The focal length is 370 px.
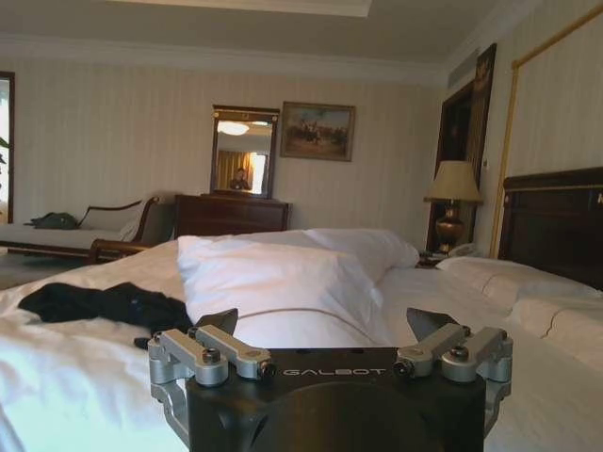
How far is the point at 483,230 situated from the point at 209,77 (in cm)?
311.1

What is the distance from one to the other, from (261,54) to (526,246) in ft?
10.437

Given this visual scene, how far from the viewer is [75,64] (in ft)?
13.118

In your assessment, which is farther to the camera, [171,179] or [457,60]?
[171,179]

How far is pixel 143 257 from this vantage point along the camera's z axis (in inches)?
66.77

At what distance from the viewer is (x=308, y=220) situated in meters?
4.068

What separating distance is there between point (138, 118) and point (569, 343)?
422.4 centimetres

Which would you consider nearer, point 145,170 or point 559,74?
point 559,74

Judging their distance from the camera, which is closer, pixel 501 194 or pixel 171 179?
pixel 501 194

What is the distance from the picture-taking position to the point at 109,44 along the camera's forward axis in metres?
3.962

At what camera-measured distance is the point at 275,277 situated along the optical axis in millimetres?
685

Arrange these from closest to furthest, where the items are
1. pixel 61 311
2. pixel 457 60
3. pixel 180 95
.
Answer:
pixel 61 311, pixel 457 60, pixel 180 95

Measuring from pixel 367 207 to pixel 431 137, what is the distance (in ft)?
3.302

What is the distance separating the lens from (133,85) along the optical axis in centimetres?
400.1

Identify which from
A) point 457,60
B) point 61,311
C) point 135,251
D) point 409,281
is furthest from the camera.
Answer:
point 457,60

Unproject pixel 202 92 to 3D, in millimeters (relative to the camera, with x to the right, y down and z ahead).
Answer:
(-1076, -1476, 3986)

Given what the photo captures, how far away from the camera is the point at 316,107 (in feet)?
12.966

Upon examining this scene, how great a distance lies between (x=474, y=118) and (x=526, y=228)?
4.171ft

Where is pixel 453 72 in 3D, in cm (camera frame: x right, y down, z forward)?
(148.5, -154.5, 360.9)

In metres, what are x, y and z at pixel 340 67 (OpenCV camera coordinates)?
(0.407, -1.718, 3.910)

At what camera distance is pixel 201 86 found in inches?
156.67

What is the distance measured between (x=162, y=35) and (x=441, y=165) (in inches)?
116.02

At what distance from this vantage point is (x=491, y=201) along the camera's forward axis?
8.538 feet
